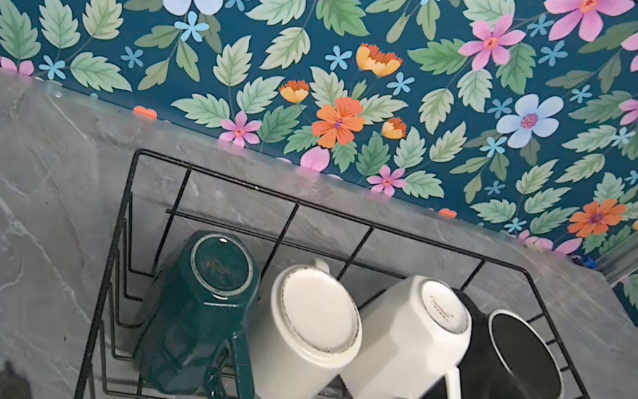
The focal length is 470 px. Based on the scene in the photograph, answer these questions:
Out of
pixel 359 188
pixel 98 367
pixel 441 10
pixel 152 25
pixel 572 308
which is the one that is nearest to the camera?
pixel 98 367

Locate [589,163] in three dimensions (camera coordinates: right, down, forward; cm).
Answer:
(40.5, -5.8, 78.1)

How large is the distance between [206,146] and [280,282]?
0.901ft

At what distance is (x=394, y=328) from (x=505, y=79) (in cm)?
39.0

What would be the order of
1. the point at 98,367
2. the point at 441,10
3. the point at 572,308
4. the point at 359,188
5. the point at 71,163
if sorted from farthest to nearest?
the point at 572,308 > the point at 359,188 > the point at 441,10 > the point at 71,163 > the point at 98,367

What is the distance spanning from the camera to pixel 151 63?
55.9cm

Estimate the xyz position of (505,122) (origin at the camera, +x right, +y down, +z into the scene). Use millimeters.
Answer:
(261, -107, 706)

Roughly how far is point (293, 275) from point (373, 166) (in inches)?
14.07

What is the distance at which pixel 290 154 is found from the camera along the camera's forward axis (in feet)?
2.272

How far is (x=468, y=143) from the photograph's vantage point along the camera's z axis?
28.55 inches

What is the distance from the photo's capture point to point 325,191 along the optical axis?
0.664m

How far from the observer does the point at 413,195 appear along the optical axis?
78.3 cm

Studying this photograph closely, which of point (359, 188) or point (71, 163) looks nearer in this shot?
point (71, 163)

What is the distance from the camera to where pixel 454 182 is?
0.779 metres

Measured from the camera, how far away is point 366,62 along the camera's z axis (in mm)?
604

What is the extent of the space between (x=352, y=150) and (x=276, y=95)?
14.8cm

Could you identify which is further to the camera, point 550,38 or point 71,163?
point 550,38

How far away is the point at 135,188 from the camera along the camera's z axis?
508 millimetres

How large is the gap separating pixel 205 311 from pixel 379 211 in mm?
412

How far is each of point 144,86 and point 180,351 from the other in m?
0.361

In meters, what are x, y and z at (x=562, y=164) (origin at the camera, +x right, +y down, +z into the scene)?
(0.366, -0.057, 0.778)

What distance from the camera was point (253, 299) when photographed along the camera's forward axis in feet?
1.128

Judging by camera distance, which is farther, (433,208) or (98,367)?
(433,208)
